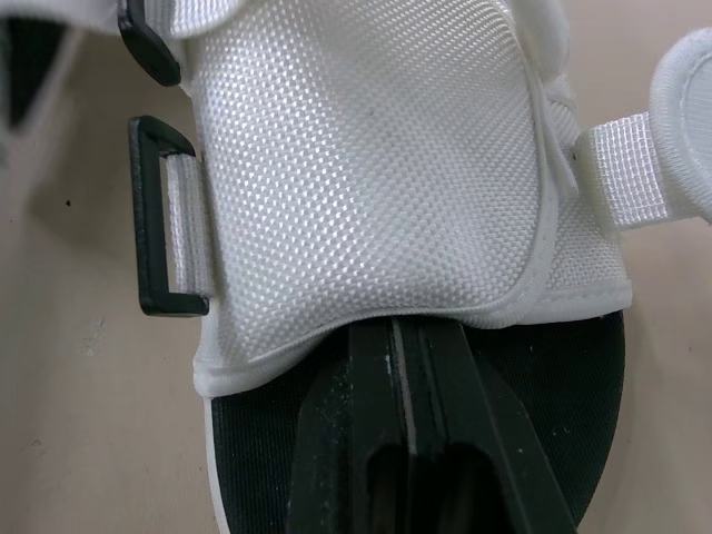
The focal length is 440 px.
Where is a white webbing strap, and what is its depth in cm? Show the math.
Pixel: (191, 249)
Edges: (183, 155), (196, 292)
Size in the image = √((196 − 183)² + (292 − 155)²) = 138 px
Real size ≈ 2.6 cm
Depth = focal length × real size ÷ size in the image = 440 × 2.6 ÷ 138 = 8.3 cm
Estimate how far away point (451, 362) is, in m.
0.064
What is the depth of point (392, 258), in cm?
7.2
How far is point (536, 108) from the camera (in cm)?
9.7
